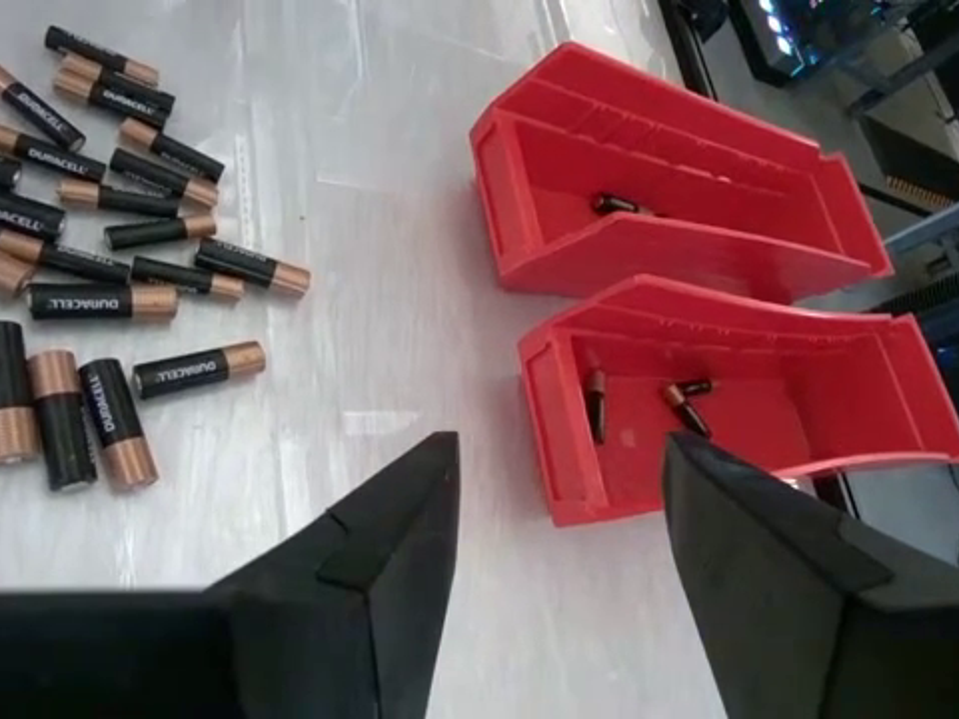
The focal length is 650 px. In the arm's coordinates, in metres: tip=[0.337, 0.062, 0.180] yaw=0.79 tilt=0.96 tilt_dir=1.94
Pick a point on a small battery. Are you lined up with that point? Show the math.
Small battery: at (170, 376)
Going straight down, the gripper lands at: (286, 592)
Error right in the image ≈ -0.060 m
Error up in the image ≈ 0.073 m
Image right, in the arm's axes = (cos(yaw), sin(yaw)) = (cos(0.79), sin(0.79)) = (0.704, 0.710)
Image up, in the arm's axes = (-sin(yaw), cos(yaw)) = (-0.710, 0.704)
Move = error right · image right + error up · image up = -0.060 · (0.704, 0.710) + 0.073 · (-0.710, 0.704) = (-0.094, 0.009) m
Goal = tip + move = (0.337, 0.062) + (-0.094, 0.009) = (0.243, 0.071) m
Length of the move = √((-0.094)² + 0.009²) = 0.094 m
Lined up (within 0.02 m)? 0.094 ≥ 0.02, so no
